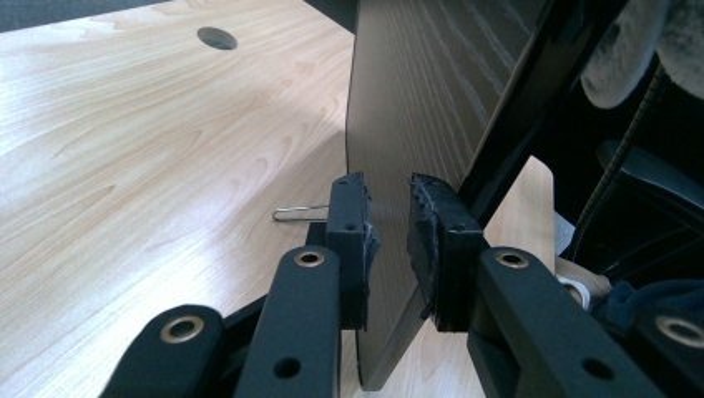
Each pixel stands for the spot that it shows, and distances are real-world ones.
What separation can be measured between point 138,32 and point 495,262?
1.532ft

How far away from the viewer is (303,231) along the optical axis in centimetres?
32.2

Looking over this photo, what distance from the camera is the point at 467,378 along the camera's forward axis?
297 mm

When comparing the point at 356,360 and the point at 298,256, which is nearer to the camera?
the point at 298,256

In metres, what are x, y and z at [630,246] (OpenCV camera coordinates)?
(0.401, 0.068, 0.515)

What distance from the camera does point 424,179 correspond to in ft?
0.339

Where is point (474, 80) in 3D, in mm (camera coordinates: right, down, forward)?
(30, -29, 88)

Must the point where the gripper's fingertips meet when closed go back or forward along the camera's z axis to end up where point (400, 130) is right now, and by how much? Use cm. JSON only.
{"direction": "forward", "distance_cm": 7.1}

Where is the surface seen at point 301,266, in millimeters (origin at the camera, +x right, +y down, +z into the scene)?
(-10, 13, 71)

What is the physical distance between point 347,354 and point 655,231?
1.556ft

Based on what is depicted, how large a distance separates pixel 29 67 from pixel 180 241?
0.214 meters

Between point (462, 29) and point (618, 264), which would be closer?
point (462, 29)

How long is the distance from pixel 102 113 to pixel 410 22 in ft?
0.925

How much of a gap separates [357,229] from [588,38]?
56mm

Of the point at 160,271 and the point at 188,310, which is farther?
the point at 160,271

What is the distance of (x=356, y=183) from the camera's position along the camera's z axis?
109mm

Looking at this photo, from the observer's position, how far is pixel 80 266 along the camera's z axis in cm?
23.1

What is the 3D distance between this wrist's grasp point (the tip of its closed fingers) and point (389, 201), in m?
0.087

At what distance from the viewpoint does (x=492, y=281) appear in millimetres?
68

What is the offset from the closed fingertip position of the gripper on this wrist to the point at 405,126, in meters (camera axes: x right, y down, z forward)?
(0.016, -0.037, 0.063)

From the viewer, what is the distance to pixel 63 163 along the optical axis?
26.9 centimetres

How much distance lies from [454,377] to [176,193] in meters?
0.272

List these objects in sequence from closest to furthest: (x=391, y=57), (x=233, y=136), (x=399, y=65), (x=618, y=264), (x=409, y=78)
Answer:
(x=409, y=78), (x=399, y=65), (x=391, y=57), (x=233, y=136), (x=618, y=264)

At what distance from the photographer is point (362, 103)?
31.3cm

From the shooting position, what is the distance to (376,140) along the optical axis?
248 millimetres

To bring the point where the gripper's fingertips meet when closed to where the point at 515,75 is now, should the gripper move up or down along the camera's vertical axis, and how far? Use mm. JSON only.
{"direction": "up", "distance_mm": 26}

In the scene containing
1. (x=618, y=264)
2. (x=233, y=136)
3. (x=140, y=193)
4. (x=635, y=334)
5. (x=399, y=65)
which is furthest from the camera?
(x=618, y=264)
